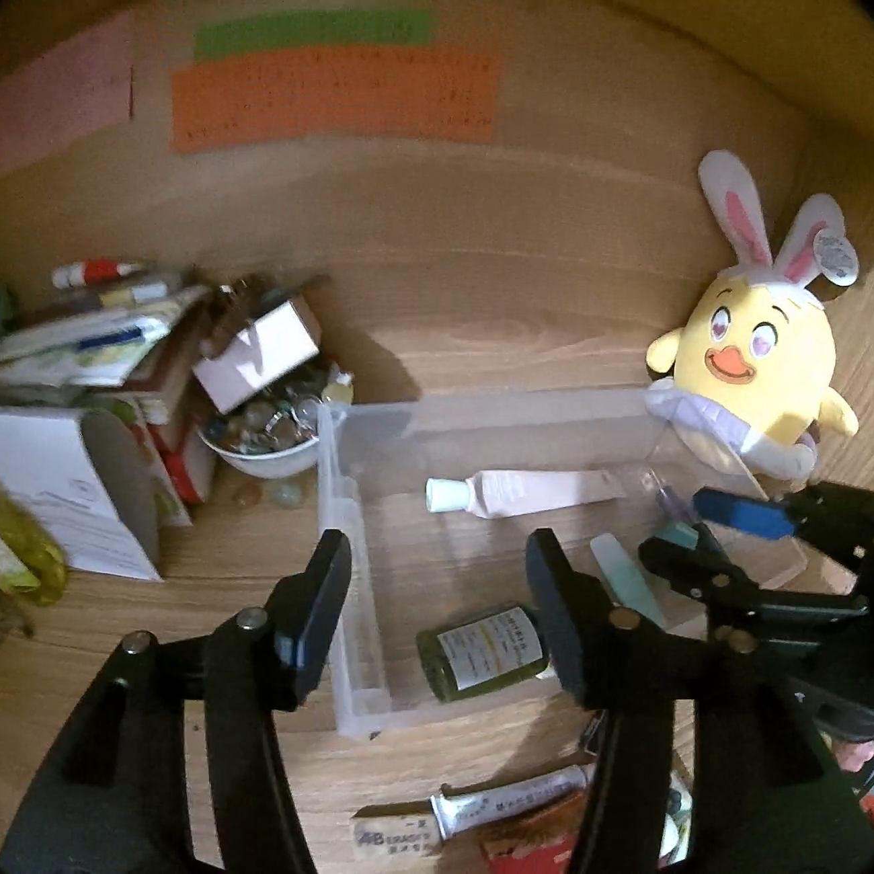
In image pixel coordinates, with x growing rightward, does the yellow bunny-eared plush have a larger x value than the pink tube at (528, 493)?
yes

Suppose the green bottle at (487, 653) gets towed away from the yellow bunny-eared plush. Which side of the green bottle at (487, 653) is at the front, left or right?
left

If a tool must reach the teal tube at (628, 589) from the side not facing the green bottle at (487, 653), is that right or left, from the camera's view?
right

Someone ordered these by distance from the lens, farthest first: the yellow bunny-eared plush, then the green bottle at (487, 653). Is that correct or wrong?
correct

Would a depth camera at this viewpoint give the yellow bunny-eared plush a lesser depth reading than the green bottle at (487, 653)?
no

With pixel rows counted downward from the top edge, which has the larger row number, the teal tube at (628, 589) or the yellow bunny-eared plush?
the teal tube

